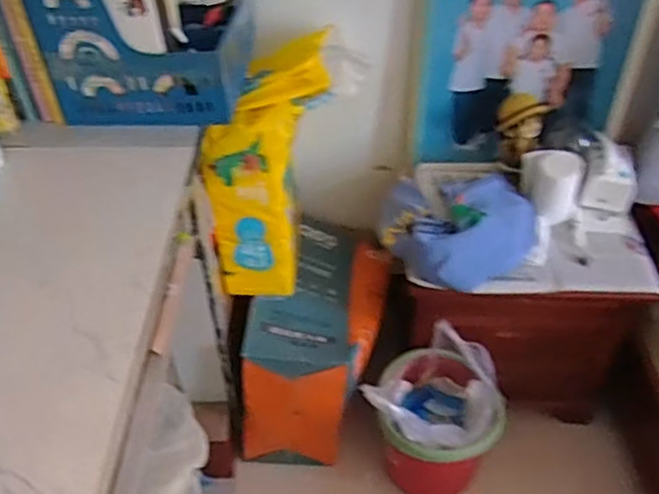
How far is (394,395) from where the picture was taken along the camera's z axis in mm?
1366

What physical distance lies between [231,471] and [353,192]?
2.223ft

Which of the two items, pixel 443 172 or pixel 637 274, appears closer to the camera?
pixel 637 274

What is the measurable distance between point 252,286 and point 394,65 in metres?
0.529

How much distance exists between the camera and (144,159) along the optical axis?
936 millimetres

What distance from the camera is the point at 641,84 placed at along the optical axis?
49.48 inches

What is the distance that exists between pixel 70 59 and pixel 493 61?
2.609 ft

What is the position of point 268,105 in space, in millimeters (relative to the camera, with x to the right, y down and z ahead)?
(-105, -246, 1121)

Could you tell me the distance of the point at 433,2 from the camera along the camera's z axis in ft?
4.018

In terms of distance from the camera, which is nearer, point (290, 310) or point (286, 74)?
point (286, 74)

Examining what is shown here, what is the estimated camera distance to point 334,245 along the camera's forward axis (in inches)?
60.87

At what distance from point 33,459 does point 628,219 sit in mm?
1163

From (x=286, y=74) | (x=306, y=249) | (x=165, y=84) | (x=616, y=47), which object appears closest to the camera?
(x=165, y=84)

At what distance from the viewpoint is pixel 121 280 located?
76.7 cm

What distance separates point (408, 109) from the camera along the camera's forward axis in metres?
1.370

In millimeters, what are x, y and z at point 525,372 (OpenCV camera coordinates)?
(481, 308, 1595)

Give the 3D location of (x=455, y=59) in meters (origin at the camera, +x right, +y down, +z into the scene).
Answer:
(0.254, -0.377, 1.306)

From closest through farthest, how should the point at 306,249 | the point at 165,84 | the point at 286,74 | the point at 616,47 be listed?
the point at 165,84, the point at 286,74, the point at 616,47, the point at 306,249

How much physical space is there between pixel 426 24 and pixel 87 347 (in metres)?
0.891

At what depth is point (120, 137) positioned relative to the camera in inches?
38.85

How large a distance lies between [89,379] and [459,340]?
2.517 feet

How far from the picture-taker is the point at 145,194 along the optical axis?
2.863ft
